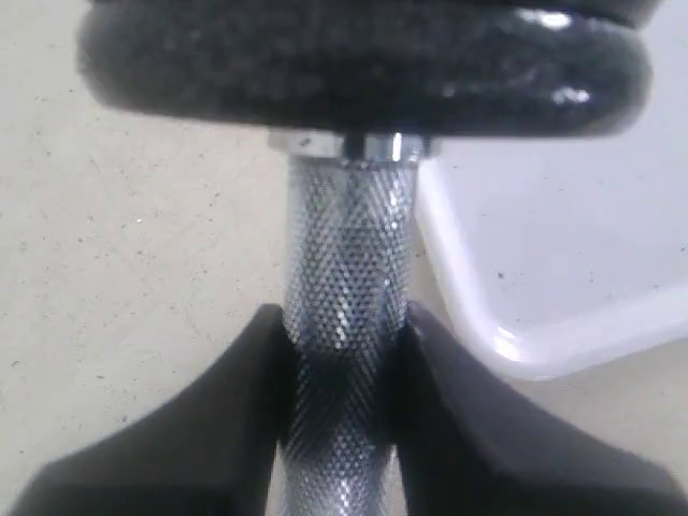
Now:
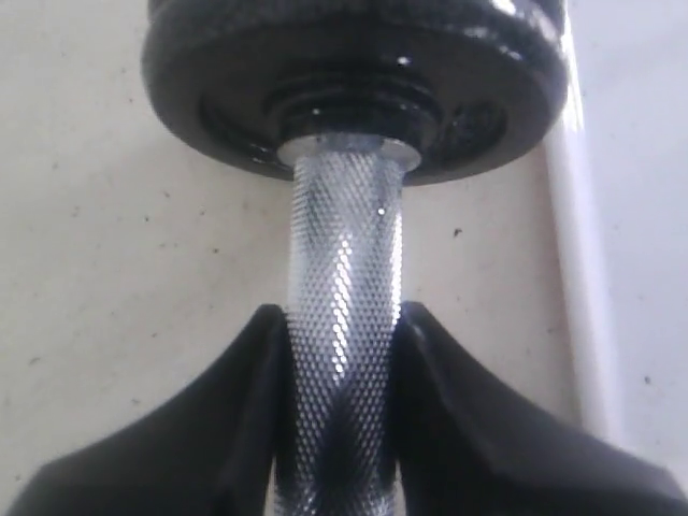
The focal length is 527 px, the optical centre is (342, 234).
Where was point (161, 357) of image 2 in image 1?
[119, 355]
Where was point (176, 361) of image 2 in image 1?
[132, 355]
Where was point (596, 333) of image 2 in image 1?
[458, 261]
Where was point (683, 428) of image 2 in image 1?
[539, 319]
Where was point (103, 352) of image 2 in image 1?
[73, 360]
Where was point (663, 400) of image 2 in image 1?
[520, 300]
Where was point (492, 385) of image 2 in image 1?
on the gripper
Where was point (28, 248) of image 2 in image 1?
out of view
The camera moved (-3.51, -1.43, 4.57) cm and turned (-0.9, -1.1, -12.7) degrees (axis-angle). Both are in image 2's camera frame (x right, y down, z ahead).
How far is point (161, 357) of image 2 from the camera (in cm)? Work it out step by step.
In image 1: (119, 355)
Lens distortion: small
Without the rotation = (119, 355) rotated by (0.9, 1.1, 12.7) degrees = (111, 295)
Disparity in y = 295 - 357 = -62 px
Pixels from centre = 295 - 234 = 61 px
Depth = (focal length * move down - pixels from centre * move ahead) / disparity = (527 * (-1.43) - 61 * 4.57) / (-62) = (-753.61 - 278.77) / (-62) = -1032.38 / (-62) = 16.7 cm
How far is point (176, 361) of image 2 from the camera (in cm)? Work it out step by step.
In image 1: (132, 355)
Lens distortion: small
Without the rotation = (132, 355) rotated by (0.9, 1.1, 12.7) degrees = (124, 298)
Disparity in y = 298 - 361 = -63 px
Pixels from centre = 298 - 234 = 64 px
Depth = (focal length * move down - pixels from centre * move ahead) / disparity = (527 * (-1.43) - 64 * 4.57) / (-63) = (-753.61 - 292.48) / (-63) = -1046.09 / (-63) = 16.6 cm
